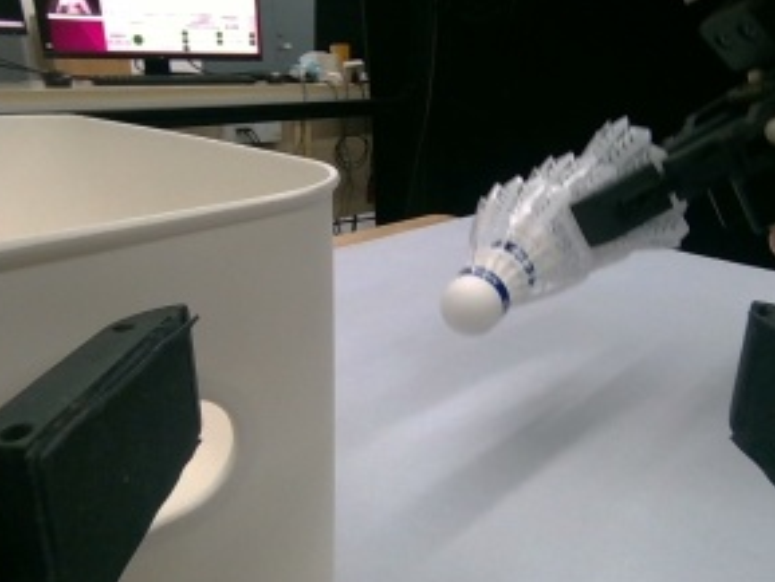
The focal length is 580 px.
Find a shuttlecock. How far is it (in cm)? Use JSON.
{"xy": [532, 253], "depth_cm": 25.6}
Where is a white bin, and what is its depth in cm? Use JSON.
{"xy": [213, 221], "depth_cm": 10.6}
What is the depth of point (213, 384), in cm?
11.6
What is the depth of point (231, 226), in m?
0.109
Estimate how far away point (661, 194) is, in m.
0.254
